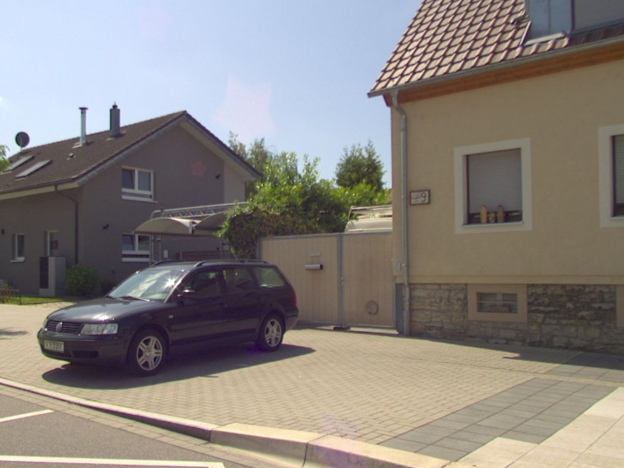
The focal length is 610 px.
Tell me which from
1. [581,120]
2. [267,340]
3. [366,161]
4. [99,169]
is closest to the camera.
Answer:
[267,340]

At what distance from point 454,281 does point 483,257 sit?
68 centimetres

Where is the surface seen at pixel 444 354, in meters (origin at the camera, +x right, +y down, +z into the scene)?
(2.35, 2.14, 11.45)

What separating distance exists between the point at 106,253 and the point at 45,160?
10853mm

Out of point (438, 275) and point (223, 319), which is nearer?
point (223, 319)

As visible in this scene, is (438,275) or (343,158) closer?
(438,275)

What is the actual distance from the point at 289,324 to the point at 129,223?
56.1 ft

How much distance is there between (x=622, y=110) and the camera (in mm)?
10544

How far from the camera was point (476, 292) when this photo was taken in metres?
11.7

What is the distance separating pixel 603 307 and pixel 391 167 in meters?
4.40

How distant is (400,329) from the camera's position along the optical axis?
1255 cm

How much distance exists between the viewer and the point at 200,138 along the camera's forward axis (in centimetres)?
2880

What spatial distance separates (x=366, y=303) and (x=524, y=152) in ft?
13.6

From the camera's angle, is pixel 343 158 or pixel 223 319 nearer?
pixel 223 319

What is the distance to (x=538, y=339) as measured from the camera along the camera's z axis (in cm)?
1110

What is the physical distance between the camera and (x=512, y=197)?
11.6 m

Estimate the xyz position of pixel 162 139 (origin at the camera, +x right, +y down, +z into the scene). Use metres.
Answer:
(-6.70, -4.13, 26.67)

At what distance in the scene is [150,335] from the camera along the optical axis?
7.70m

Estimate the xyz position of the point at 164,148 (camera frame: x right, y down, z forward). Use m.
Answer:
(-6.88, -3.87, 27.59)

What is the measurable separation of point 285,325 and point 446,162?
4.49 m

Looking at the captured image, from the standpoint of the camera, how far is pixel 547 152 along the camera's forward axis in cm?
1110

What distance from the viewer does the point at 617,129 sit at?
10609 mm

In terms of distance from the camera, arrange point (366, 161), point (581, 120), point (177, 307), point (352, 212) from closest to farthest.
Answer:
point (177, 307), point (581, 120), point (352, 212), point (366, 161)
